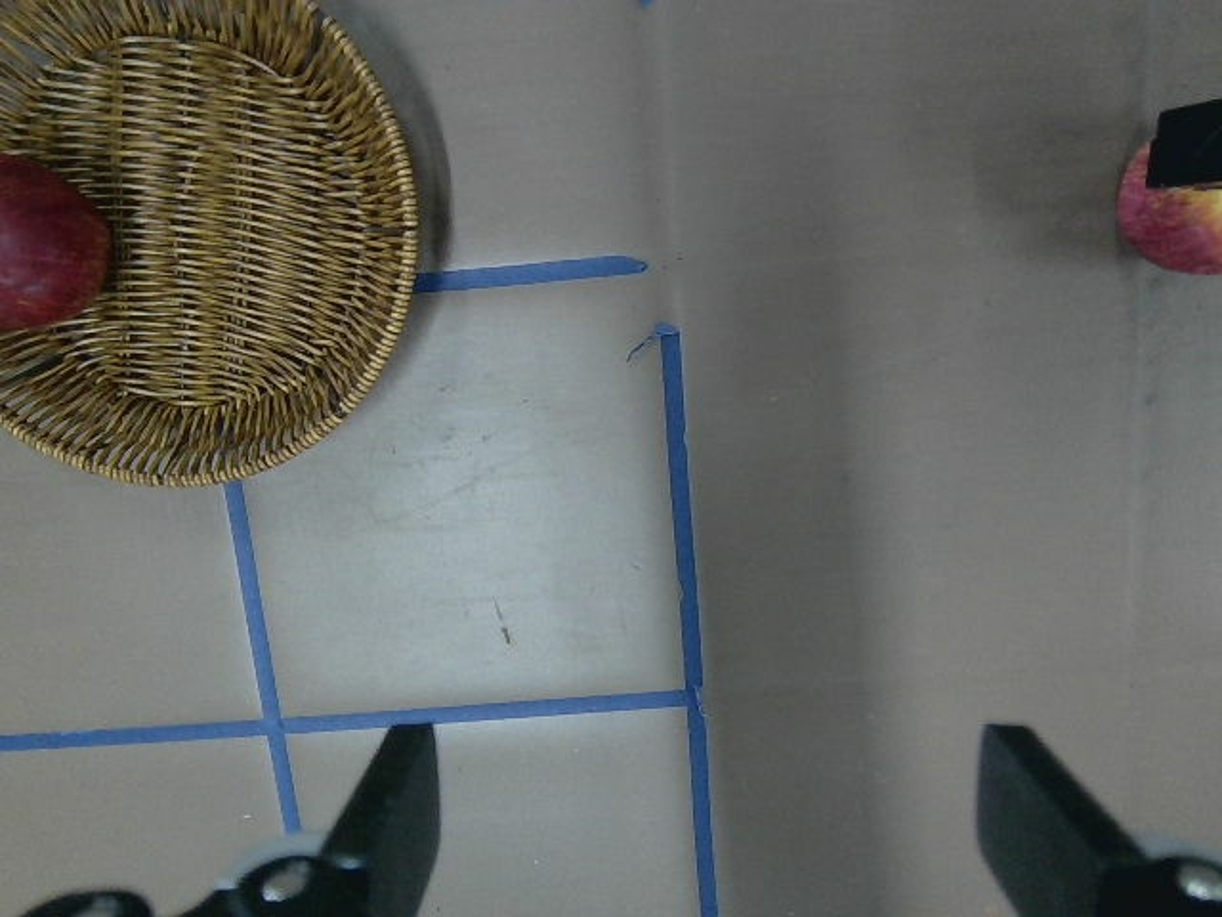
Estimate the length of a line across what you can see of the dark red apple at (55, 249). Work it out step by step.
Actual size ≈ 6.7 cm
Endpoints: (55, 174), (55, 321)
Apparent size = 321 − 174 = 147 px
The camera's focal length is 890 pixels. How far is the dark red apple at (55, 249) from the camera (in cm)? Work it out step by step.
Distance = focal length × actual size ÷ apparent size = 890 × 6.7 ÷ 147 = 40.6 cm
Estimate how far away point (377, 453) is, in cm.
47.4
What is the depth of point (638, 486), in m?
0.477
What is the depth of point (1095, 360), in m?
0.456
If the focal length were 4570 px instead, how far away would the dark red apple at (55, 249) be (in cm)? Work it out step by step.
Distance = focal length × actual size ÷ apparent size = 4570 × 6.7 ÷ 147 = 208.3 cm
